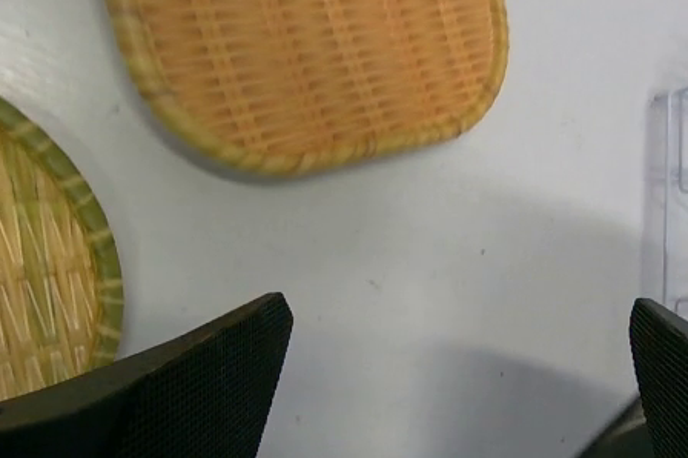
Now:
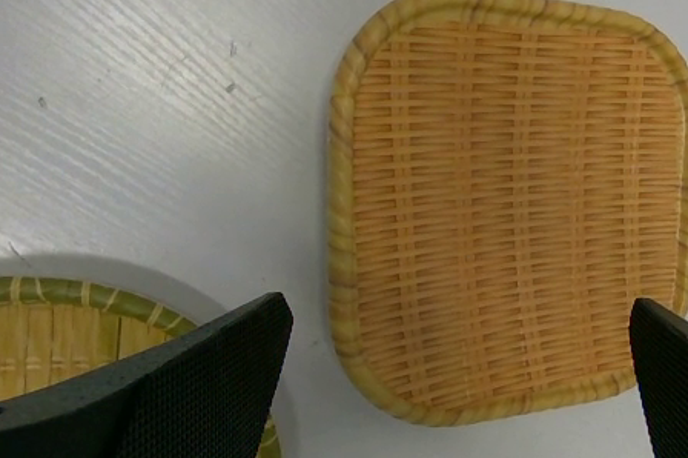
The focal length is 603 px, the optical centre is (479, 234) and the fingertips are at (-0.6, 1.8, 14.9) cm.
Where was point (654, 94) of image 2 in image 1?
out of view
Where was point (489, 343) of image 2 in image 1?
[316, 90]
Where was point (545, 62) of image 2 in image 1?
out of view
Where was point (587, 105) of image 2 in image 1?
out of view
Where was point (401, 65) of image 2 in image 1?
out of view
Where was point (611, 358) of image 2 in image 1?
[448, 101]
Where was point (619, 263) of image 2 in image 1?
[433, 6]
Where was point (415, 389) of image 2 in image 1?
[246, 136]
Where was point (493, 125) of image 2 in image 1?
out of view
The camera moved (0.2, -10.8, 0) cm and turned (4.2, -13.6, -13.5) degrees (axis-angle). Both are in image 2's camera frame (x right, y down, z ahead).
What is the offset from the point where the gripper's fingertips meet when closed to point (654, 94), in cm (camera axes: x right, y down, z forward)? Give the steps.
Match in image 1: out of view, so can't triangulate
Estimated depth ≈ 31.2 cm
Right of the camera = (x − centre x) × depth ÷ focal length = (654 − 479) × 31.2 ÷ 603 = 9.1 cm
Down from the camera = (y − centre y) × depth ÷ focal length = (94 − 234) × 31.2 ÷ 603 = -7.2 cm
From the fingertips = (right, down, depth) − fingertips = (9.1, -7.2, 31.2) − (-0.6, 1.8, 14.9) = (9.7, -9.0, 16.3) cm
If I closed now, would that point be between the fingertips? no
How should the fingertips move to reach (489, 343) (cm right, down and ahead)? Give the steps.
Match in image 1: (316, 90)
Lens distortion: small
Without the rotation = (316, 90) rotated by (-4.2, 13.6, 13.5) degrees = (494, 123)
Shift in y = 123 − 343 = -220 px
Pixels from centre = 123 − 234 = -111 px
Depth = (focal length × move down − pixels from centre × move ahead) ÷ shift = (603 × (-10.8) − (-111) × 0) ÷ (-220) = (-6512.4 − 0) ÷ (-220) = -6512.4 ÷ (-220) = 29.6 cm
Right of the camera = (x − centre x) × depth ÷ focal length = (489 − 479) × 29.6 ÷ 603 = 0.5 cm
Down from the camera = (y − centre y) × depth ÷ focal length = (343 − 234) × 29.6 ÷ 603 = 5.4 cm
From the fingertips = (right, down, depth) − fingertips = (0.5, 5.4, 29.6) − (-0.6, 1.8, 14.9) = (1.1, 3.6, 14.7) cm
If I closed now, would that point be between the fingertips? no
